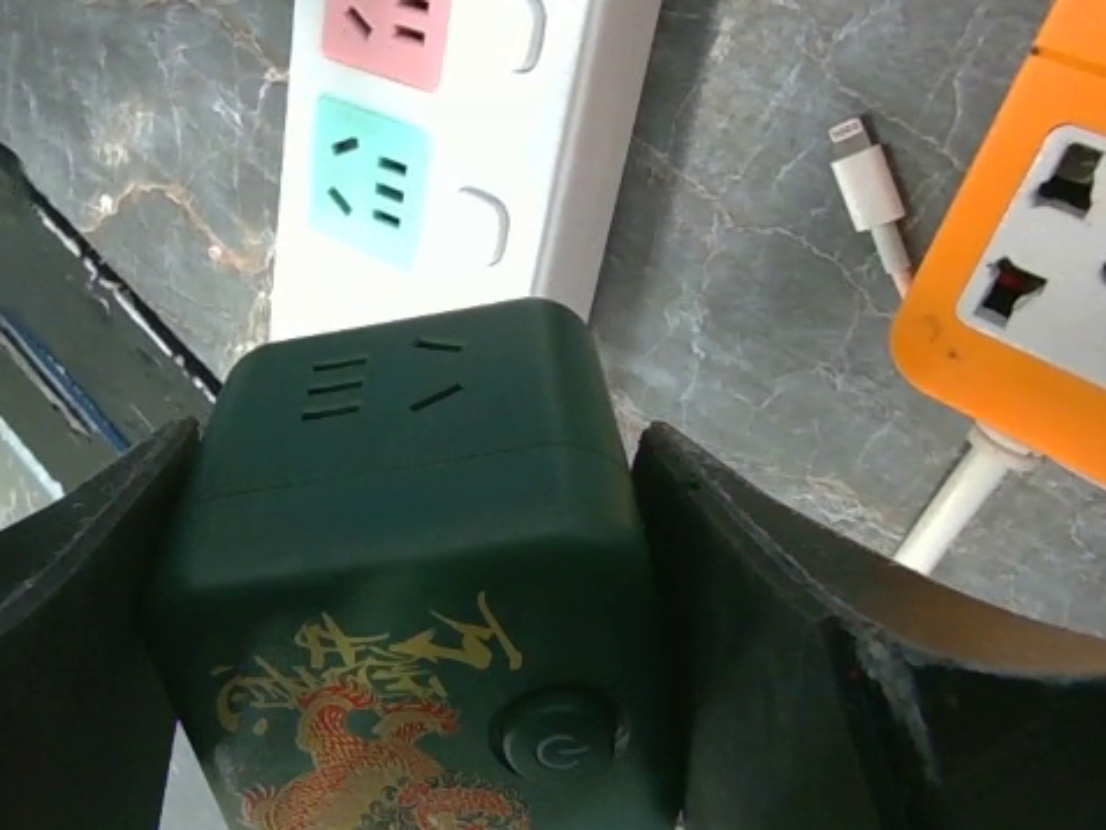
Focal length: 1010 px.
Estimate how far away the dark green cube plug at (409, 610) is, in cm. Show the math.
Actual size ~ 5.4 cm
Edges: (154, 655), (650, 568)
Apparent size = sqrt((650 - 154)**2 + (655 - 568)**2) = 504 px
Depth = focal length * actual size / apparent size = 1010 * 5.4 / 504 = 10.8 cm
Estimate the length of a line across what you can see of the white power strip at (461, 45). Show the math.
Actual size ~ 8.0 cm
Edges: (295, 7), (640, 87)
Apparent size = sqrt((640 - 295)**2 + (87 - 7)**2) = 354 px
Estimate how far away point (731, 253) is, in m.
0.21
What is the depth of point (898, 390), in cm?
19.9
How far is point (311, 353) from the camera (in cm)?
14.1
